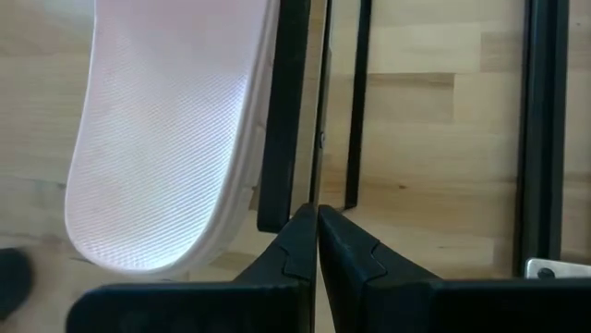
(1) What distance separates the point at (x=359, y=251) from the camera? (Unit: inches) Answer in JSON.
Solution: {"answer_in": 2.8}
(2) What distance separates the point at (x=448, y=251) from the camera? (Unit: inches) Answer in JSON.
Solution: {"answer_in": 9.5}
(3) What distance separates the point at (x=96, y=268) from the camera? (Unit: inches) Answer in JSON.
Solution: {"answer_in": 13.5}
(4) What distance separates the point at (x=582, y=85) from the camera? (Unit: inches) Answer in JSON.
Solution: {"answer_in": 8.7}
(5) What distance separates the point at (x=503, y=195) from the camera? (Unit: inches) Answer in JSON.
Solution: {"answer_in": 9.2}
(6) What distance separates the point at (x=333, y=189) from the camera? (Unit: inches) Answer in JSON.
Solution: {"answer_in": 10.7}
